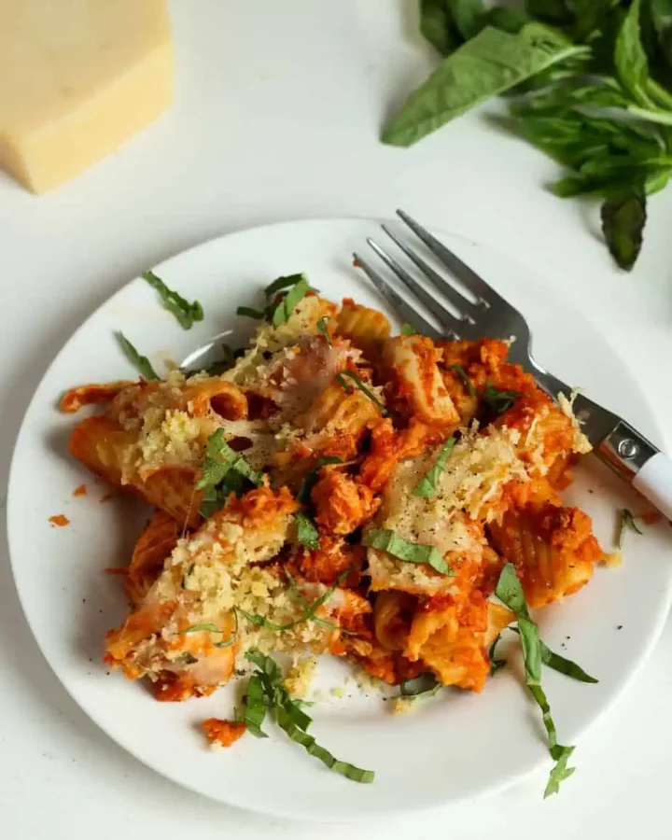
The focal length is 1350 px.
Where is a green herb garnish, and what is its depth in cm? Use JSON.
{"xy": [534, 671], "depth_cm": 39.0}
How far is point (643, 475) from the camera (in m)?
0.409
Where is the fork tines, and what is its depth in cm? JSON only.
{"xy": [437, 281], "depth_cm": 45.3}
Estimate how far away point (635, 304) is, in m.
0.491
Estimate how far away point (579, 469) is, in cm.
42.4
